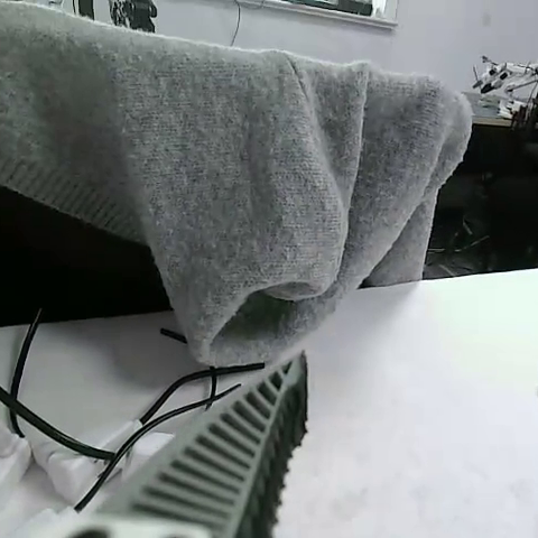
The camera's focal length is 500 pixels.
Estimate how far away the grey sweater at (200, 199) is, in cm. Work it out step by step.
True span ≈ 20.0 cm
Edges: (179, 324), (228, 47)
Span in pixels = √((228 − 179)² + (324 − 47)²) = 281 px
Distance = focal length × true span ÷ span in pixels = 500 × 20.0 ÷ 281 = 35.6 cm
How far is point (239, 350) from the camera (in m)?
0.406
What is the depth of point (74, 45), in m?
0.320
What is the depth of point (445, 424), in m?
0.419
